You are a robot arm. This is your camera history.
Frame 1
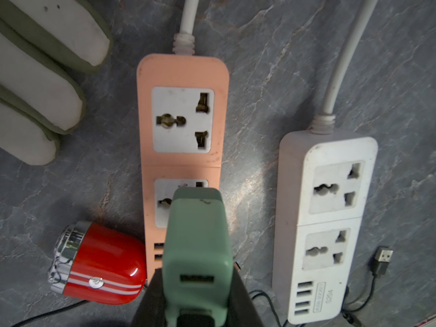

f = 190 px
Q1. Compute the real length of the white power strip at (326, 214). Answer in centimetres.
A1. 15.7 centimeters

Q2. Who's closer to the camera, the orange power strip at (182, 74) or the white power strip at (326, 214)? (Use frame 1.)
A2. the orange power strip

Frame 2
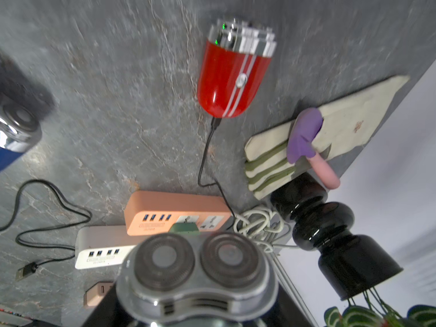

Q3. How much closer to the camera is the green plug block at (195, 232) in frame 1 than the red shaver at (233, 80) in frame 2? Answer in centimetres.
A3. 7.7 centimeters

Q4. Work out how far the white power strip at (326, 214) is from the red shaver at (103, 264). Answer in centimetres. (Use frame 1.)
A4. 16.1 centimeters

